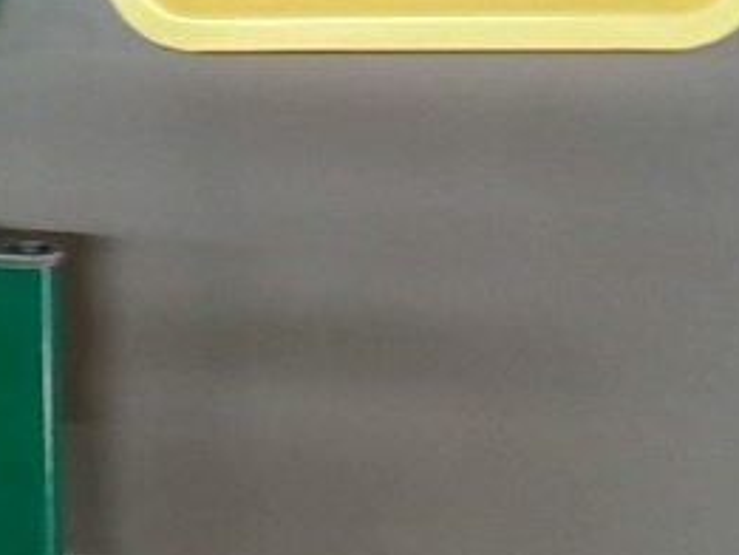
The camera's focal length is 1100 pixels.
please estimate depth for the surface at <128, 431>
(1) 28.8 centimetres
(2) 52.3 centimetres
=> 2
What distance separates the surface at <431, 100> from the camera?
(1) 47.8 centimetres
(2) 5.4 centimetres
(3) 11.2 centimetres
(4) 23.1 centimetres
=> 1
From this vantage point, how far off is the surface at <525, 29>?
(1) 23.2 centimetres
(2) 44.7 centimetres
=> 2
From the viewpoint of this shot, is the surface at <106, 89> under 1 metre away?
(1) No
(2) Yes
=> 2
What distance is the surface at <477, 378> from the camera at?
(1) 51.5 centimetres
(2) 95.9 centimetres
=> 1
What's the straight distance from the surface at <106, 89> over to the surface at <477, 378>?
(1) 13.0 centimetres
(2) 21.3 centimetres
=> 2
